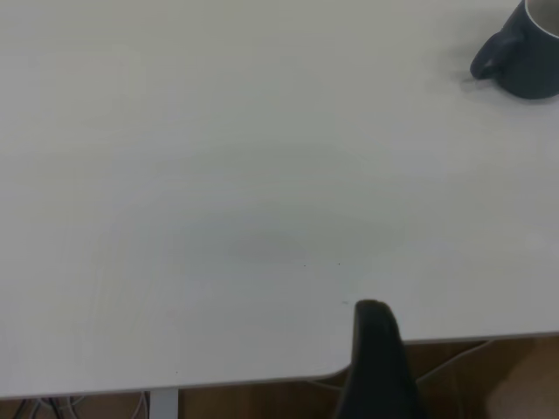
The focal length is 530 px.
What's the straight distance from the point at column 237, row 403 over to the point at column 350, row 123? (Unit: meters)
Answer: I'd say 0.941 meters.
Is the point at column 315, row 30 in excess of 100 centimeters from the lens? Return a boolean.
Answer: False
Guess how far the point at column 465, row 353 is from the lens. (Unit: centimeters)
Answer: Roughly 134.1 centimeters.
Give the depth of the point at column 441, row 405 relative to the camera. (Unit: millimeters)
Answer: It's 1288 millimeters away.
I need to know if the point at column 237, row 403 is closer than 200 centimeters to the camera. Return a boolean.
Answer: True
